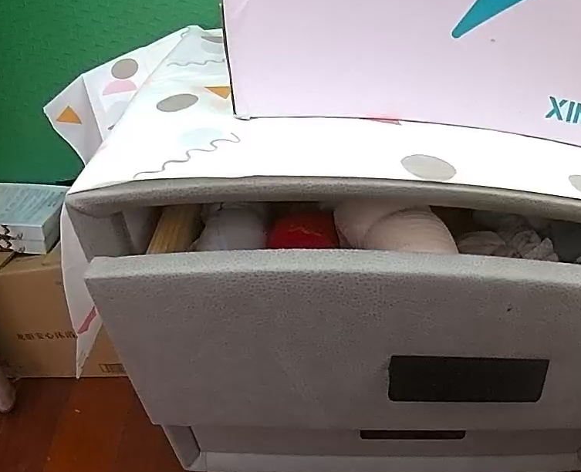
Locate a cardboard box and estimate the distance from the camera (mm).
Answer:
(18, 312), 570 mm

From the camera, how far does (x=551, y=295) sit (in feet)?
0.77

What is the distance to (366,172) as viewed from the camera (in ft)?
0.79

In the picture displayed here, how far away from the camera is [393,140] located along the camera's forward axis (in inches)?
10.58

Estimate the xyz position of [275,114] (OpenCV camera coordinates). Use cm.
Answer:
(-0.9, -7.6, 28.6)

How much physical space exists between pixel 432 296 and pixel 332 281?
0.05m

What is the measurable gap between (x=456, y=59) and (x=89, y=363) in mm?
601

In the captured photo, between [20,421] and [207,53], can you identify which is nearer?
[207,53]

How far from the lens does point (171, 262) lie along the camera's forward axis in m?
0.25

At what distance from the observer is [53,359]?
618 mm

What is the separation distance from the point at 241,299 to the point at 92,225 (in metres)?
0.11

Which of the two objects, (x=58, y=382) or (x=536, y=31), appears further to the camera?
(x=58, y=382)

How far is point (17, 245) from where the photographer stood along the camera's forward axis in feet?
1.88

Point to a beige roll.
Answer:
[396,227]

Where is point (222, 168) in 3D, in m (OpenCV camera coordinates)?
(-0.035, -0.036, 0.247)

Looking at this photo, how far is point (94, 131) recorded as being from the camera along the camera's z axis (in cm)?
46.9

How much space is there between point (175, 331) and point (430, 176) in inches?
6.58

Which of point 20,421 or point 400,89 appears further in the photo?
point 20,421

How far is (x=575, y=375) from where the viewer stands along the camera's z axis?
26.9 cm

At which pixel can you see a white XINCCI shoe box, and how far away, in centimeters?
(435, 50), 25.6 centimeters
